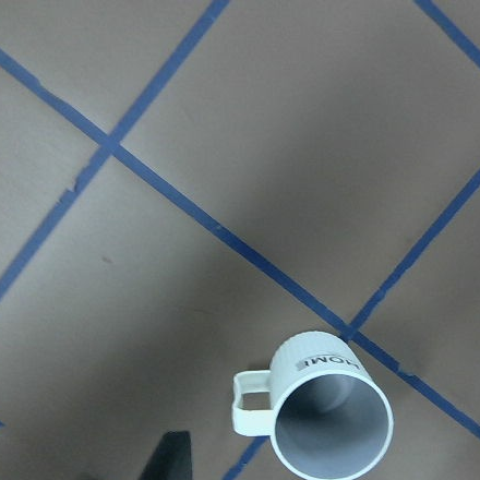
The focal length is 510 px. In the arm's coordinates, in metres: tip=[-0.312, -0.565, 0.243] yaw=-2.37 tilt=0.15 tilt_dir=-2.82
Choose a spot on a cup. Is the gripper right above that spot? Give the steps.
Cup: pixel (326, 422)
Spot straight below the gripper: (276, 278)
Offset right in the picture ≈ 0.036 m
Offset up in the picture ≈ -0.117 m
Picture right, in the arm's axes = (cos(yaw), sin(yaw)) = (cos(-2.37), sin(-2.37)) = (-0.717, -0.697)
Picture up, in the arm's axes = (-sin(yaw), cos(yaw)) = (0.697, -0.717)
Move = offset right · picture right + offset up · picture up = 0.036 · (-0.717, -0.697) + (-0.117) · (0.697, -0.717) = (-0.107, 0.059) m
Target = tip + move = (-0.312, -0.565) + (-0.107, 0.059) = (-0.419, -0.506) m
Distance to move = √((-0.107)² + 0.059²) = 0.122 m
Lined up (within 0.02 m)? 0.122 ≥ 0.02, so no
